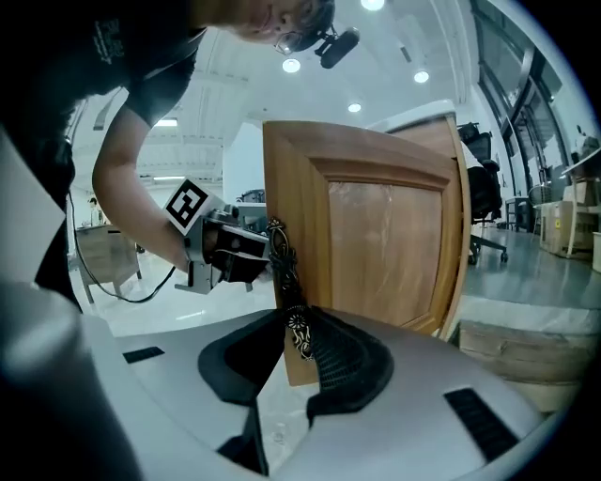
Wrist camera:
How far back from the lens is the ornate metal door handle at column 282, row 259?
0.107 m
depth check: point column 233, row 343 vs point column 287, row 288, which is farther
point column 287, row 288
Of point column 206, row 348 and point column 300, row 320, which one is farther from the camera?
point column 300, row 320
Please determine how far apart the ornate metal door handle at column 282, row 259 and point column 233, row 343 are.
0.065 m
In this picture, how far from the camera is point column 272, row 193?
0.108 m
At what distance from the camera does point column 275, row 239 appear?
0.107 m
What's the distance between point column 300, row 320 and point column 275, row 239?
0.068 m
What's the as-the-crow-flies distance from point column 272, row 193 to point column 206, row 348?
0.107 m
